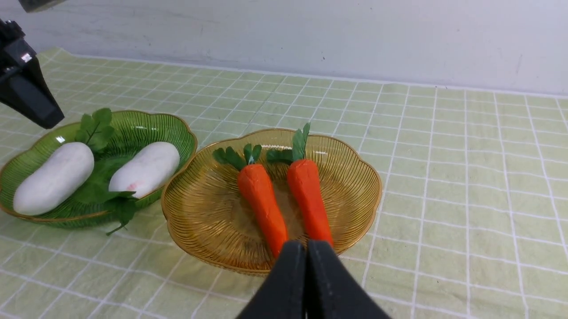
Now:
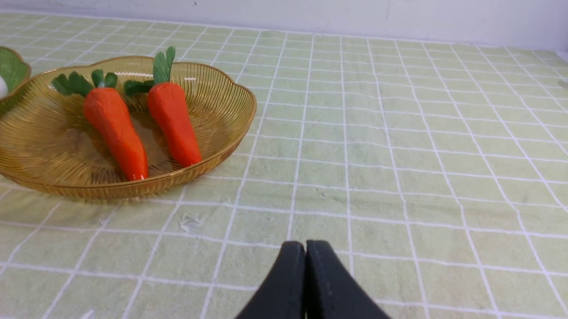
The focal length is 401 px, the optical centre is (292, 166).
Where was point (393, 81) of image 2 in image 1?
[521, 150]
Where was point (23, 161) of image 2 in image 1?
[194, 229]
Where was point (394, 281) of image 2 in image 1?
out of view
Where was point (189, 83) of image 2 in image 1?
[319, 156]
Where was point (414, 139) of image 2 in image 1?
[541, 229]
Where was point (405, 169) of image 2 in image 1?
[529, 266]
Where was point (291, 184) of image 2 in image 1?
[412, 272]
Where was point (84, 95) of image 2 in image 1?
[238, 169]
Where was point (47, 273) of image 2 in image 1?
out of view
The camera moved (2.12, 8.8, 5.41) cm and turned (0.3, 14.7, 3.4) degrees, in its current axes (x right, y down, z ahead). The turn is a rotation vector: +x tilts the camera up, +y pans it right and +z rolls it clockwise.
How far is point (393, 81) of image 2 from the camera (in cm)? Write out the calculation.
In image 1: (521, 150)
Lens distortion: small
With the camera's turn undone = (521, 150) rotated by (-0.3, -14.7, -3.4) degrees = (399, 144)
Parallax in y = 144 - 81 = 63 px
Pixels from centre = 144 - 166 = -22 px
Depth = (focal length × move down - pixels from centre × move ahead) / parallax = (401 × 8.8 - (-22) × 5.41) / 63 = (3528.8 - (-119.02)) / 63 = 3647.82 / 63 = 57.9 cm
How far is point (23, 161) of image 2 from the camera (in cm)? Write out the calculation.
In image 1: (194, 229)
Lens distortion: small
With the camera's turn undone = (194, 229) rotated by (-0.3, -14.7, -3.4) degrees = (79, 247)
Parallax in y = 247 - 161 = 86 px
Pixels from centre = 247 - 166 = 81 px
Depth = (focal length × move down - pixels from centre × move ahead) / parallax = (401 × 8.8 - 81 × 5.41) / 86 = (3528.8 - 438.21) / 86 = 3090.59 / 86 = 35.9 cm
